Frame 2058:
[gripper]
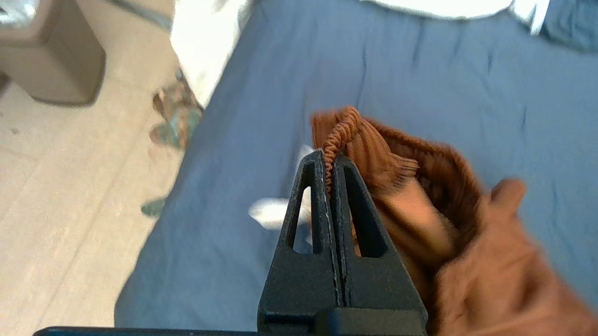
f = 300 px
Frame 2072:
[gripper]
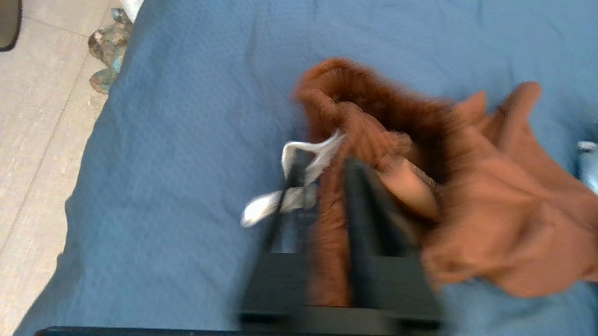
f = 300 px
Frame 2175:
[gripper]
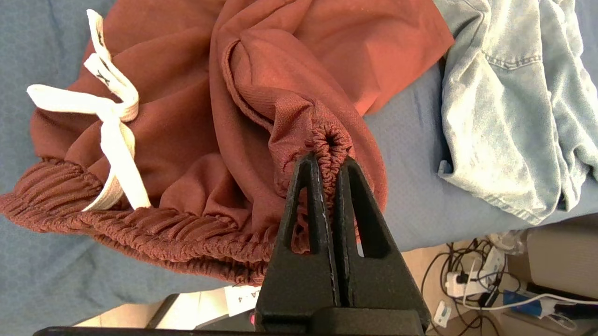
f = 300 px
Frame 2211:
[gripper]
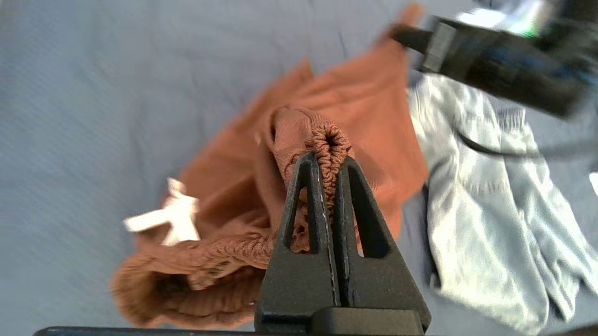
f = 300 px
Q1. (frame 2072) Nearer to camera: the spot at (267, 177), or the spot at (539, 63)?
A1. The spot at (267, 177).

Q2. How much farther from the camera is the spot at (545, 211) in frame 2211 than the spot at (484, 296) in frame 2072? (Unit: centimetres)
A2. 21.7 centimeters.

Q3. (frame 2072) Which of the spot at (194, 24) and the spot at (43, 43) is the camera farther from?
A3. The spot at (43, 43).

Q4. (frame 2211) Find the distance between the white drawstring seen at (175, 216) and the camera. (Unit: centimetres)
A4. 32.2 centimeters.

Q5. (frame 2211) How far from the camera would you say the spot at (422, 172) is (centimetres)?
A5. 46.8 centimeters.

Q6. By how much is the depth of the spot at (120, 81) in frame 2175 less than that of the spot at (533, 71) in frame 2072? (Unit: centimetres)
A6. 28.0 centimeters.

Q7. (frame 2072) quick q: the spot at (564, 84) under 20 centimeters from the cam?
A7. No.

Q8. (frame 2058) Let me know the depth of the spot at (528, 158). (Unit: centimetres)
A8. 43.1 centimeters.

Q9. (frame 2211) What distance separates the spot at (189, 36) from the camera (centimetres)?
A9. 43.3 centimeters.

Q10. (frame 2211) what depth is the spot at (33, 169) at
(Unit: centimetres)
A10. 31.7 centimeters.

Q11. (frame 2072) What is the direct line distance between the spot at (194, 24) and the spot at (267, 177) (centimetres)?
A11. 17.1 centimeters.

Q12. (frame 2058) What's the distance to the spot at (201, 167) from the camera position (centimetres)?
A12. 33.5 centimeters.

